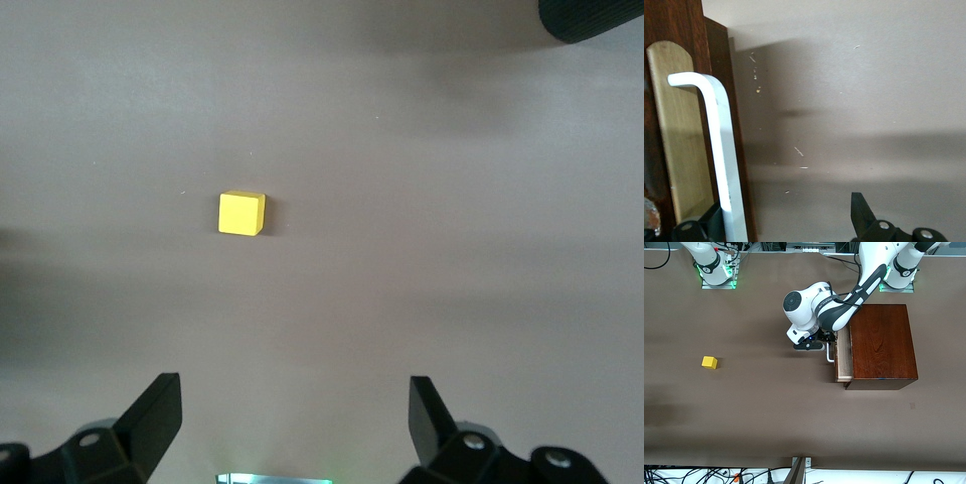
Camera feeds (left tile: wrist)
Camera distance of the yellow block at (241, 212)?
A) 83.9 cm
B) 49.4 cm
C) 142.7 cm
B
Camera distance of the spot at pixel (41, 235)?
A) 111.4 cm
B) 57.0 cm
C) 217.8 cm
B
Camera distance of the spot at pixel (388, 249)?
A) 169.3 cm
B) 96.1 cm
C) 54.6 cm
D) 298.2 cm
C
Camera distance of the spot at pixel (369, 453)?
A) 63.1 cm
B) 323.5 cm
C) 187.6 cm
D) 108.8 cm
A
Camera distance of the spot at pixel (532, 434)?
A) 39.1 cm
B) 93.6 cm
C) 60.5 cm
C
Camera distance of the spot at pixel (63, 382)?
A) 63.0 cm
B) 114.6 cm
A
